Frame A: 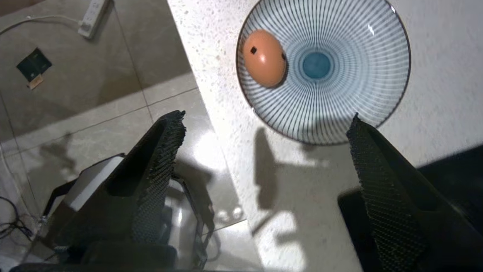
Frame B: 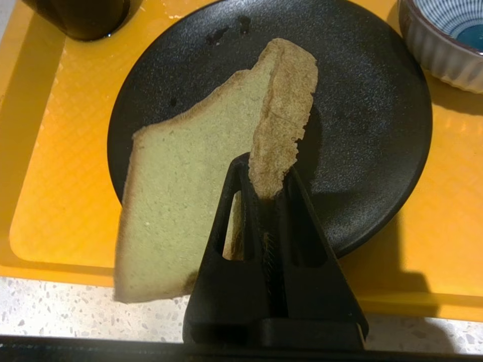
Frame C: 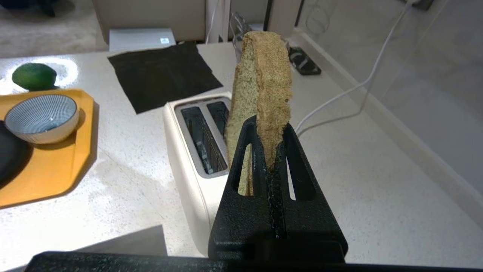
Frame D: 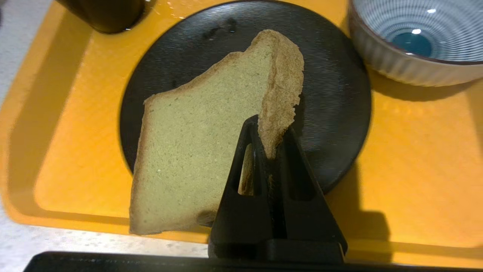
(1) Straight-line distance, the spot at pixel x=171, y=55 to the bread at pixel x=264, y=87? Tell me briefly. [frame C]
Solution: The distance is about 0.740 metres.
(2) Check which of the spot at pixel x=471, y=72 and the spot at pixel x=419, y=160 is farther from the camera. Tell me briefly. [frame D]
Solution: I'd go with the spot at pixel x=419, y=160.
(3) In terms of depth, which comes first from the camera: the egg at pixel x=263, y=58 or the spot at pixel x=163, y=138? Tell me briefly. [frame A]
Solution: The nearer one is the spot at pixel x=163, y=138.
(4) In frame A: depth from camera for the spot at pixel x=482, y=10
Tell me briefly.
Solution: Estimated at 0.306 metres.
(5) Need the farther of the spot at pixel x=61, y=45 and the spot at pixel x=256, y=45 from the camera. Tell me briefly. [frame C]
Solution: The spot at pixel x=61, y=45 lies farther out.
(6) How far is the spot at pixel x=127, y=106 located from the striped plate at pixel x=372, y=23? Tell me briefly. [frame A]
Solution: I get 1.093 metres.
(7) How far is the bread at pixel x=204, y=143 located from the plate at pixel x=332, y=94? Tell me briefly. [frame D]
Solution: Roughly 0.098 metres in a straight line.
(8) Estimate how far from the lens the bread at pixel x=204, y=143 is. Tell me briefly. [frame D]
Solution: 0.153 metres or so.
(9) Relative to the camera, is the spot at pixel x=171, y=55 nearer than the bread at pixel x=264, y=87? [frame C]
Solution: no
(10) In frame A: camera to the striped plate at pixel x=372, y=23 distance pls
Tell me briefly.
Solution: Roughly 0.285 metres from the viewpoint.
